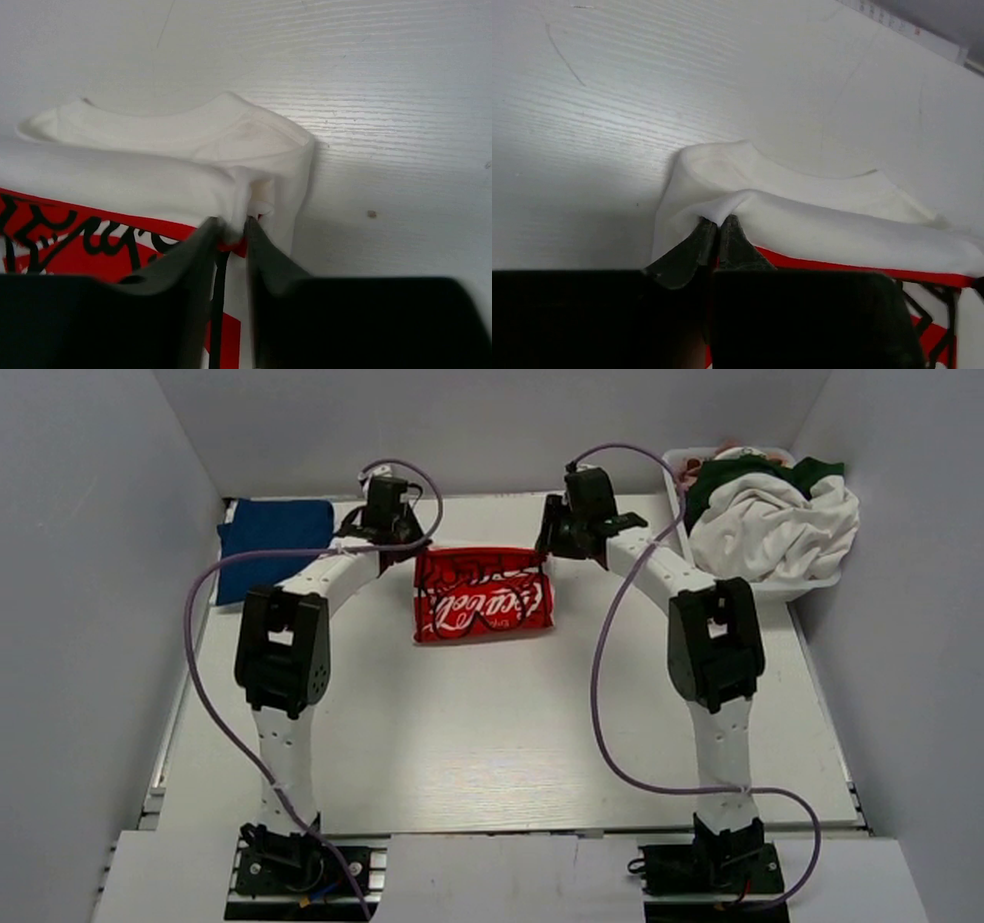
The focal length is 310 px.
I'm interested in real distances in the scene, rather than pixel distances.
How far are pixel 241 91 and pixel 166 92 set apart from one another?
0.212 ft

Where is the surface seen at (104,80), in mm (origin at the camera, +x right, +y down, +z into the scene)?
(-126, -92, 271)

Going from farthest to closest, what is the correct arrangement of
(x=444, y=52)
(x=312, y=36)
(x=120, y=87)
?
(x=120, y=87) > (x=312, y=36) > (x=444, y=52)

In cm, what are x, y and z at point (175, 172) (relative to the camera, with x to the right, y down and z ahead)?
(-4.2, -0.7, 18.3)

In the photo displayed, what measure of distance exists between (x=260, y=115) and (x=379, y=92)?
0.081 m

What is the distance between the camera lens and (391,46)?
0.645 feet

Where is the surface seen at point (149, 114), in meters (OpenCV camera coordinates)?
(-0.081, -0.059, 0.258)

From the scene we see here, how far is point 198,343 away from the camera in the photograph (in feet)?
0.274

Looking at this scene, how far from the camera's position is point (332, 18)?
0.207 metres

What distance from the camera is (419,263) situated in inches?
7.89

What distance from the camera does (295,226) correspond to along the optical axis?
226mm

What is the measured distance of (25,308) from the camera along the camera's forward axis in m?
0.031

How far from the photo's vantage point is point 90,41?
27.3 cm

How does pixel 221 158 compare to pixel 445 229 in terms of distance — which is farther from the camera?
pixel 221 158

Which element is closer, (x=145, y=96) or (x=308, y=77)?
(x=308, y=77)

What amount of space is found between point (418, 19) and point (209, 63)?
144mm

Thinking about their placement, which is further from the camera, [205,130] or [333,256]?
[205,130]

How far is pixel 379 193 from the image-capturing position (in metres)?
0.205

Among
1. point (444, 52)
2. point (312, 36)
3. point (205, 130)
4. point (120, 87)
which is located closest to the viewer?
point (444, 52)

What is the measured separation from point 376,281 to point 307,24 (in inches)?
8.57

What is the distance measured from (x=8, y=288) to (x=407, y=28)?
232 mm

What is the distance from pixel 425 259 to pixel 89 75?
309 mm

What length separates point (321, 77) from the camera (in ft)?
0.695
